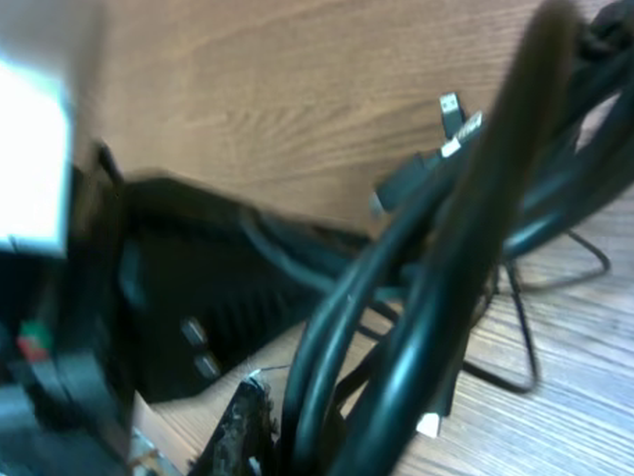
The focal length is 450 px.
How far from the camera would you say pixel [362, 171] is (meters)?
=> approximately 0.403 m
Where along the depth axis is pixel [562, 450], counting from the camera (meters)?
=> approximately 0.310 m
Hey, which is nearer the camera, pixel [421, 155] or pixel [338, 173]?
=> pixel [421, 155]
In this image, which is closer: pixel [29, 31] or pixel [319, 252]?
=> pixel [29, 31]
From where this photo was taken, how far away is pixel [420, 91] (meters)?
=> approximately 0.357 m
